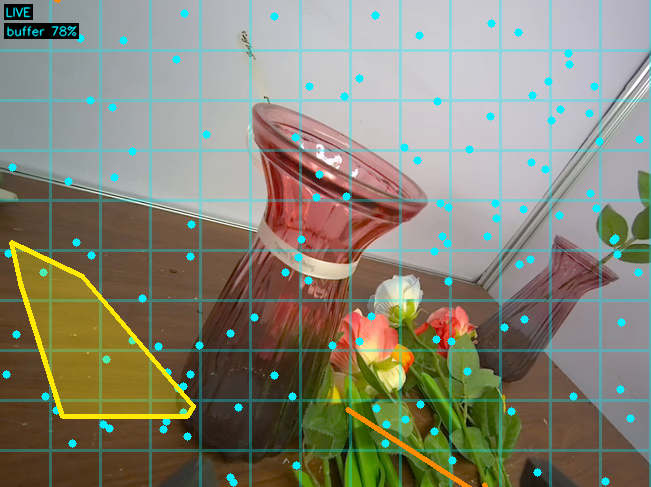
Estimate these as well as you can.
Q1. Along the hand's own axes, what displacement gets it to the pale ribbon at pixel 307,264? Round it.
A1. left 3 cm, up 2 cm, forward 9 cm

